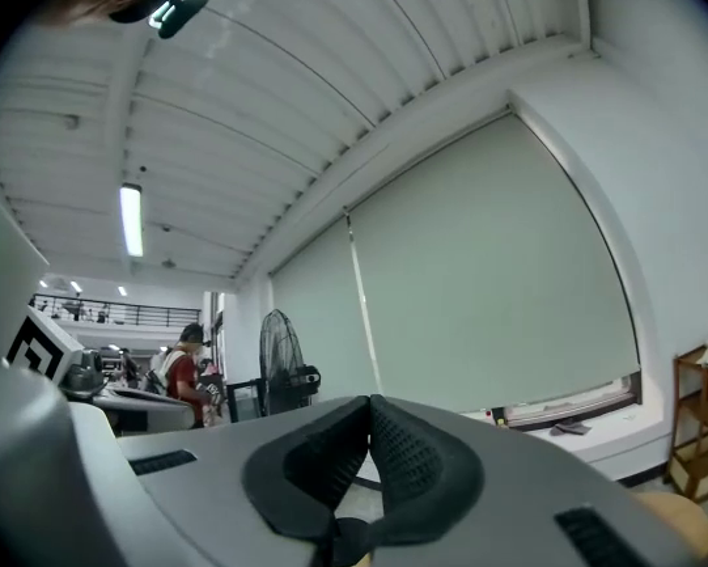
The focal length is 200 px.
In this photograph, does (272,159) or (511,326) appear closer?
(511,326)

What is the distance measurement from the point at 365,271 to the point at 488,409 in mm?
1533

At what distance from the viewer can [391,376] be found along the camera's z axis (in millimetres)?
1543

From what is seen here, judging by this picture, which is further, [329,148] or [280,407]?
[329,148]

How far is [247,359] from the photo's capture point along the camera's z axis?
3336 mm

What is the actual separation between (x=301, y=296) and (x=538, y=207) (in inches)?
102.58

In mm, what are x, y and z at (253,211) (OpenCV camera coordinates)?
(-1350, -969, 2458)

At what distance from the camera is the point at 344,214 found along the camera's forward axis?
2.253 meters

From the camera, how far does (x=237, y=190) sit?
207.8cm

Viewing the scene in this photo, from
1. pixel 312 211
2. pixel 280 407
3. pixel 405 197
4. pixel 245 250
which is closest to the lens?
pixel 280 407

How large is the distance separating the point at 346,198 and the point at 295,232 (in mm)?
857

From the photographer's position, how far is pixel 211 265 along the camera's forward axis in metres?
3.350

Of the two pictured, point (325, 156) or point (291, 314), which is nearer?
point (325, 156)

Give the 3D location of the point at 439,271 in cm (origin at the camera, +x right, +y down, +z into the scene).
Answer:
(64.5, -9.5, 142.2)

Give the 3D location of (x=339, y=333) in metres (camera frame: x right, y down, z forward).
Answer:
(-0.154, 0.519, 2.022)

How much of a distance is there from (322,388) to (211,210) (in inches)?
102.93

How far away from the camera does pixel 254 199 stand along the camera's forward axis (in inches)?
89.77

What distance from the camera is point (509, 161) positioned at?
113.0 centimetres

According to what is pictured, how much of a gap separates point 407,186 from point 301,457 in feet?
6.588

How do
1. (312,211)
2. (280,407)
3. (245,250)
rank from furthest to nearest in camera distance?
(245,250) → (312,211) → (280,407)

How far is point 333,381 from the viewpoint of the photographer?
1.991m

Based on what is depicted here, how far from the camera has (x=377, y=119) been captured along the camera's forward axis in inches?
63.21

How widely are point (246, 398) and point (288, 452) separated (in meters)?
2.067
